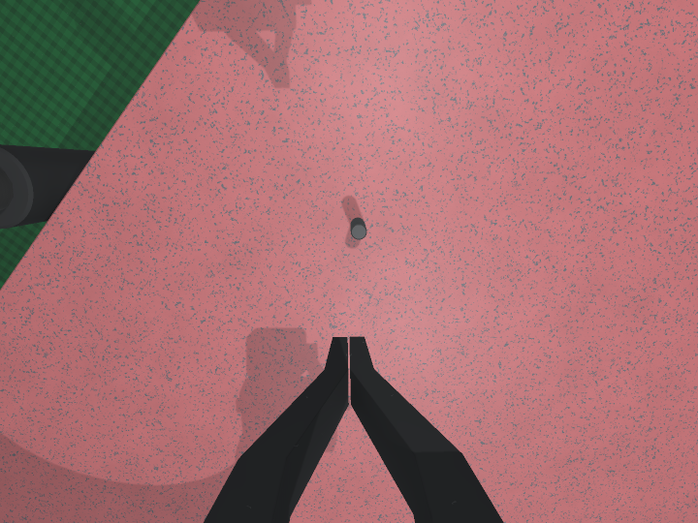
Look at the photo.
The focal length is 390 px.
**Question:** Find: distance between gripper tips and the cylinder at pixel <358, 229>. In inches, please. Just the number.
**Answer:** 9.6

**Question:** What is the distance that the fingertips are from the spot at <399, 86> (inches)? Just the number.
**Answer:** 13.3

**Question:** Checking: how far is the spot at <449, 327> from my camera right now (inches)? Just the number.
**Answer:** 18.6

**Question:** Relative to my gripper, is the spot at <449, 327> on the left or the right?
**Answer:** right

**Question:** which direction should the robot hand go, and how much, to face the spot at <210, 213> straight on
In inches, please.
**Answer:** left by 6.0, then up by 1.1

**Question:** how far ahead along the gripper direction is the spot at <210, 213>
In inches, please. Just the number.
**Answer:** 11.6

